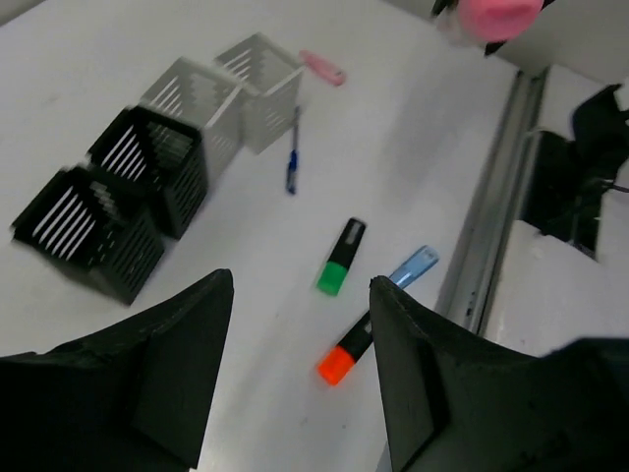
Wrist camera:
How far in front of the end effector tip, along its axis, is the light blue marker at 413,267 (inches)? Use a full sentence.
Moving straight along its axis, the tool tip reaches the level of the light blue marker at 413,267 after 7.4 in.
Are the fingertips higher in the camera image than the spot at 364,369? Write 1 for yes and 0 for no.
1.
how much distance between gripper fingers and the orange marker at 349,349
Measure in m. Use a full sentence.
The orange marker at 349,349 sits 0.274 m from the gripper's fingertips.
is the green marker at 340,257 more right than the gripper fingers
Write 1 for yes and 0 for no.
1
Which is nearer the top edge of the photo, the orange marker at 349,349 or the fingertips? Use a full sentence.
The fingertips are closer to the top edge than the orange marker at 349,349.
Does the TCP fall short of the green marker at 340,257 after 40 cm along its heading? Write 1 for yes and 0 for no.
0
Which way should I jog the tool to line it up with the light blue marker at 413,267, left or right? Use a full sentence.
In this image, the light blue marker at 413,267 sits on the gripper's right.
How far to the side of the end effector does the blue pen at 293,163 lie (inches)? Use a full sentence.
Laterally, the blue pen at 293,163 lies away from the gripper tips by 1.0 in to the left.
